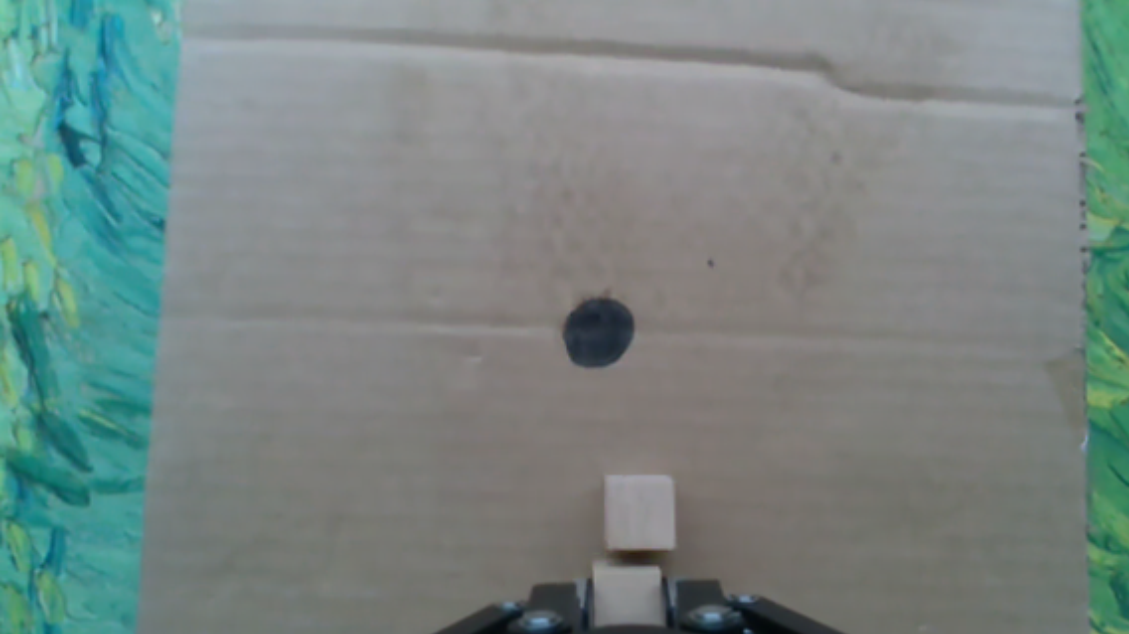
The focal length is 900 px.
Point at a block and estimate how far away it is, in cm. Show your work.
Position in the image: (639, 493)
Edge pixels: (640, 475), (640, 549)
Size in the image = 549 - 475 = 74 px
Physical size ≈ 2.2 cm
Distance from the camera = focal length * physical size / size in the image = 900 * 2.2 / 74 = 26.8 cm
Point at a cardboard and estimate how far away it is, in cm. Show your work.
Position in the image: (780, 167)
Edge pixels: (161, 355), (1062, 355)
Size in the image = 1062 - 161 = 901 px
Physical size ≈ 27.7 cm
Distance from the camera = focal length * physical size / size in the image = 900 * 27.7 / 901 = 27.7 cm
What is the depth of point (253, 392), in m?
0.271
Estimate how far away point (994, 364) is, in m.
0.284
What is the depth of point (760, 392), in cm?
27.7
